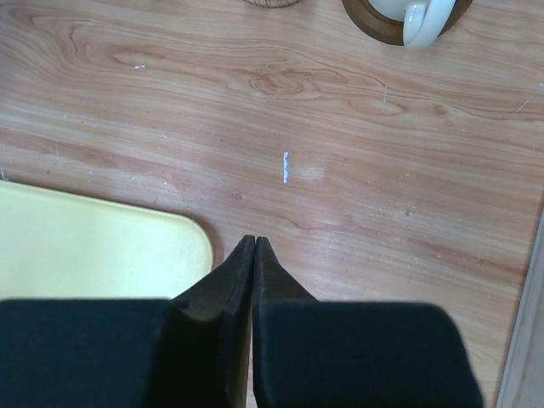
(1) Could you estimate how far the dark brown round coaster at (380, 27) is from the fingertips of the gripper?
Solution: 8.8 inches
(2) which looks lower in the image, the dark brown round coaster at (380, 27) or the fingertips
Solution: the fingertips
